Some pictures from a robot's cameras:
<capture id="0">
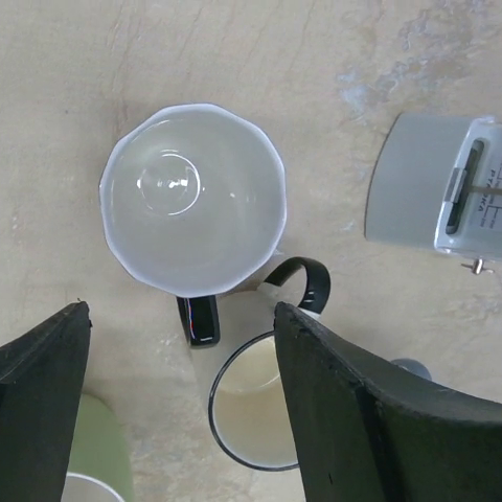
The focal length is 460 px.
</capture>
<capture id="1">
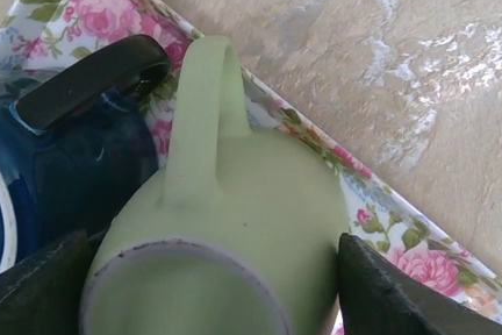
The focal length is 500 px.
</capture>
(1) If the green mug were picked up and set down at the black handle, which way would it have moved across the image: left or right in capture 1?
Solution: Left.
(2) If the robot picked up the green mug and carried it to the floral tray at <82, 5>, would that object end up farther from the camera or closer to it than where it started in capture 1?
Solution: Farther.
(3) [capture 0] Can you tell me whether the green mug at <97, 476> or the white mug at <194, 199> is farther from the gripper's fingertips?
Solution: The white mug.
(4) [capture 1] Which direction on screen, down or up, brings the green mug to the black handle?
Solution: Up.
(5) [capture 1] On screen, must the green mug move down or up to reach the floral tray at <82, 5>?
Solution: Up.
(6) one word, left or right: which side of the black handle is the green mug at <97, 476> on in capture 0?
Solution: Left.
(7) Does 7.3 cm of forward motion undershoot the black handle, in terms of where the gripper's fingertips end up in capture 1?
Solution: Nope.
